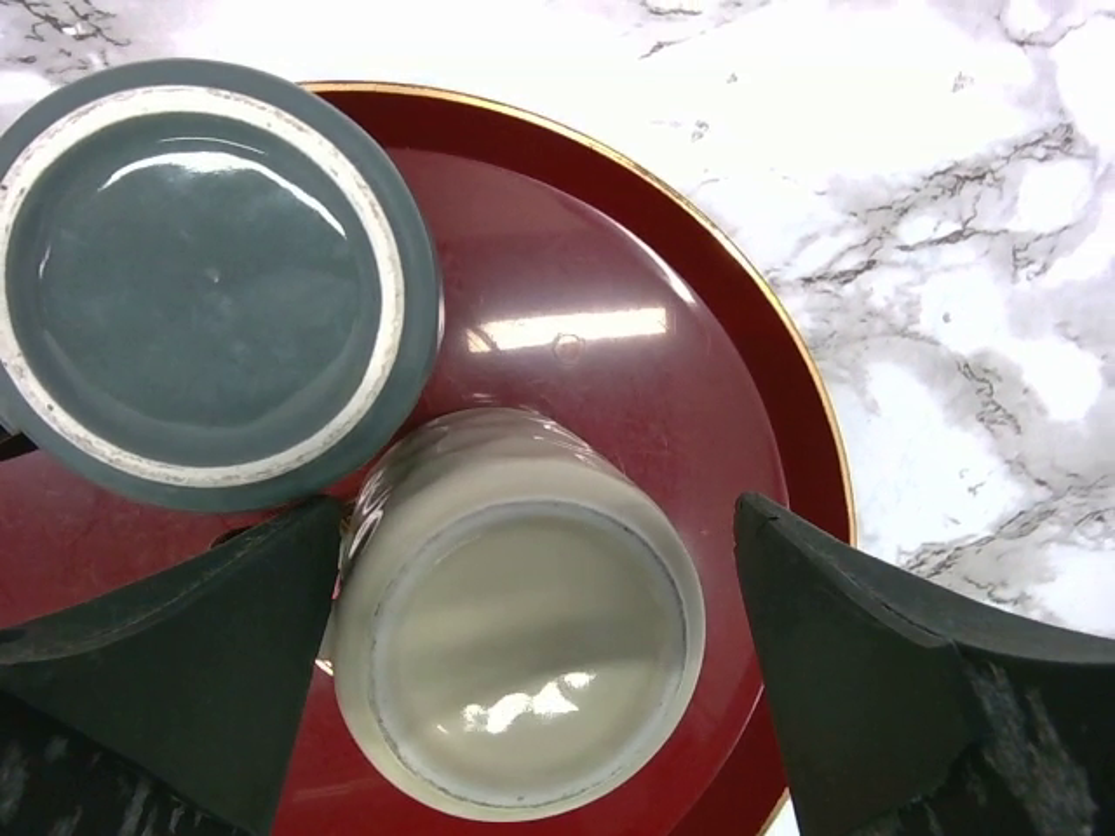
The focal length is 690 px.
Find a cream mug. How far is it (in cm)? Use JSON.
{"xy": [523, 653], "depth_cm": 13.6}
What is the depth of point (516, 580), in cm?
13.3
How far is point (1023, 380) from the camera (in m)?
0.268
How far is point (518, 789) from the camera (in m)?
0.139
